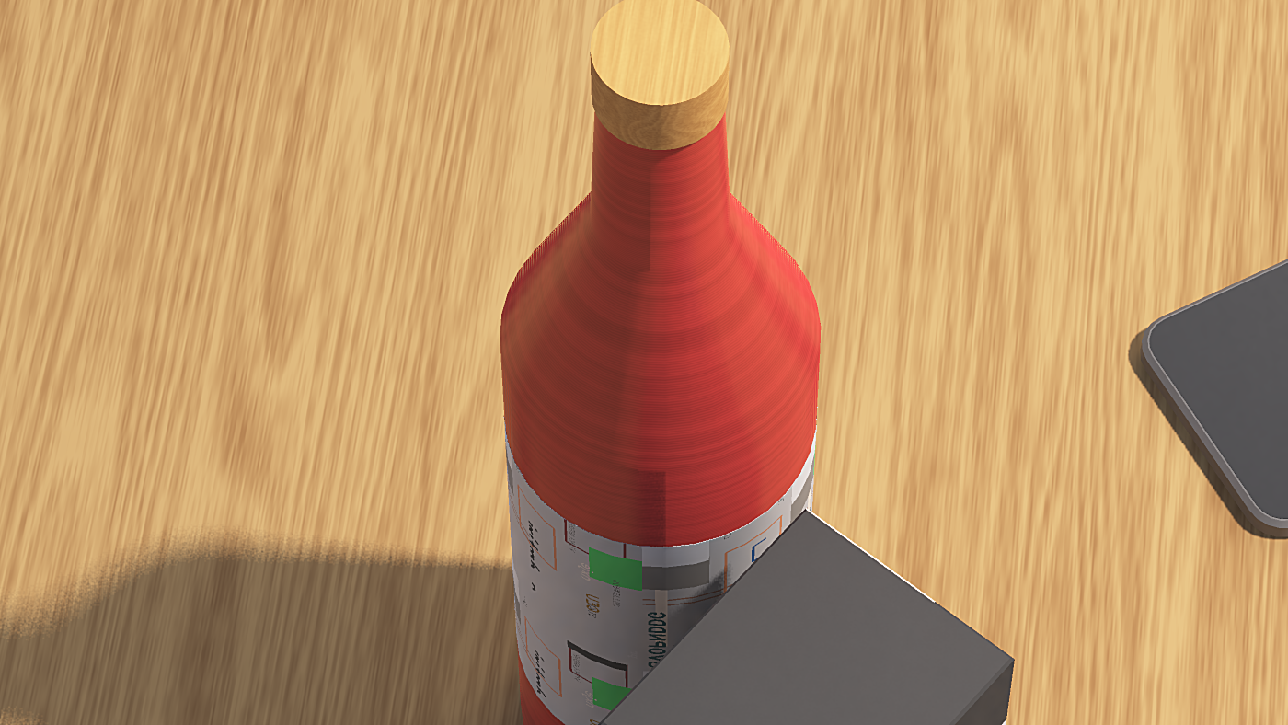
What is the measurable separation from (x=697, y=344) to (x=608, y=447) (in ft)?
0.118

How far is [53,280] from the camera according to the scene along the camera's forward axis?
1.337 m

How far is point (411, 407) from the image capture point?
51.73 inches

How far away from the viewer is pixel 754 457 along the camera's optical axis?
3.596 feet

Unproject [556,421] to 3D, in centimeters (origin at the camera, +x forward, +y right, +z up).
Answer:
(109.0, -2.0, -1.4)

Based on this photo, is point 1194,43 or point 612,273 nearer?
point 612,273

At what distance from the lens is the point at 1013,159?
135.7cm

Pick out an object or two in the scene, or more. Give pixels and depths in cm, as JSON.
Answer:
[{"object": "bottle", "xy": [649, 378], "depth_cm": 107.2}]

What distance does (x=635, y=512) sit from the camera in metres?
1.104

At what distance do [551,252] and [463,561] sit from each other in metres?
0.221

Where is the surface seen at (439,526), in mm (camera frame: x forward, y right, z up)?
(1293, -57, -45)

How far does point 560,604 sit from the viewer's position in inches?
45.69

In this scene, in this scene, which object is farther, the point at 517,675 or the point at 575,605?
the point at 517,675

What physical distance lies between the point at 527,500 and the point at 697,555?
0.044 meters

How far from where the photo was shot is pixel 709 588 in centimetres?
113.9

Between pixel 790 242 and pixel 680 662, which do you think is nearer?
pixel 680 662

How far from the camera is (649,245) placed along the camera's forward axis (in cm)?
104.7

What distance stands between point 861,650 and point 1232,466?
23.7cm
